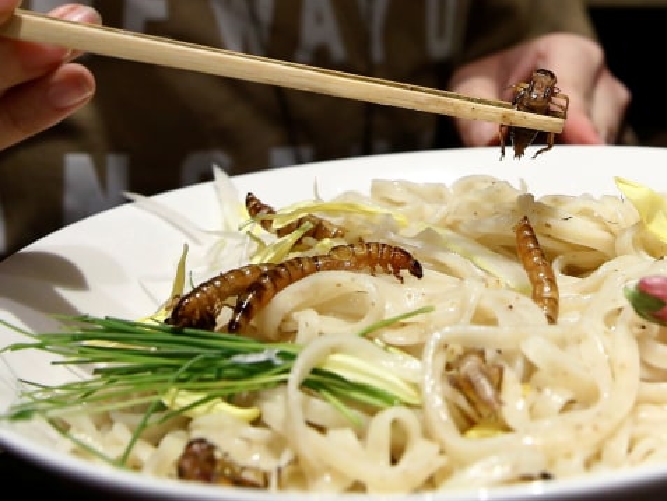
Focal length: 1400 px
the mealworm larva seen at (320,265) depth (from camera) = 313 mm
